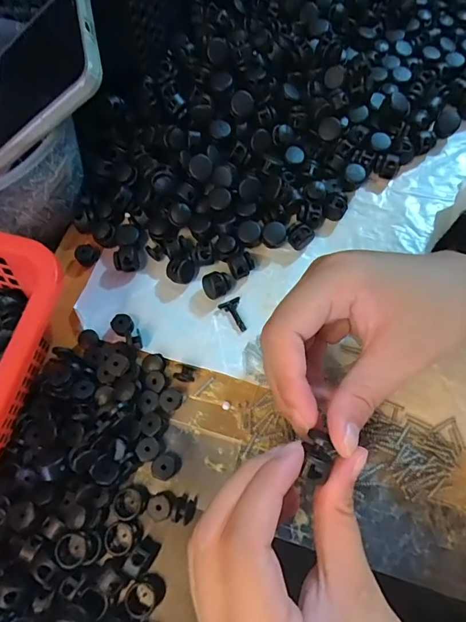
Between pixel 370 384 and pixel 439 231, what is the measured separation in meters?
0.169

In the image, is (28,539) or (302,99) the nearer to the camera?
(28,539)

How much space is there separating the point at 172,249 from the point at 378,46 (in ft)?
0.785

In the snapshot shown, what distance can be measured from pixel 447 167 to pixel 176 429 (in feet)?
0.888

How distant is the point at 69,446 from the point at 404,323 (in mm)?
192

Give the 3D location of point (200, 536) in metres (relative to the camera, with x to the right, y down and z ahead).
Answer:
(-0.012, 0.087, 0.165)

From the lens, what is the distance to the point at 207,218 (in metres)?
0.298

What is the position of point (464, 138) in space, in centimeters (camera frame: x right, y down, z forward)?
(17.6, -13.1, 32.4)

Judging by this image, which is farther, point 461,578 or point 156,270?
point 156,270

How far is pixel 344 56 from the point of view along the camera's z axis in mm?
322

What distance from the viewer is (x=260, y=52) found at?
30.8 centimetres

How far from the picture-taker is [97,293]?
0.294 metres

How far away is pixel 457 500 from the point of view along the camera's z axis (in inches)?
9.39

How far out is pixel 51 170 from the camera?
0.912 feet

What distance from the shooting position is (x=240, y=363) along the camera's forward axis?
0.887 feet

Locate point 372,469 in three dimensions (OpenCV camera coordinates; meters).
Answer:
(0.080, 0.091, 0.244)

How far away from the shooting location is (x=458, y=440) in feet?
0.821

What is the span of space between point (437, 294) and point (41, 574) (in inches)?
9.29

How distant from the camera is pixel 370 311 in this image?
192mm

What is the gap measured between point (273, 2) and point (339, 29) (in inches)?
2.36

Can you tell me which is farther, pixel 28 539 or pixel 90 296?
pixel 90 296
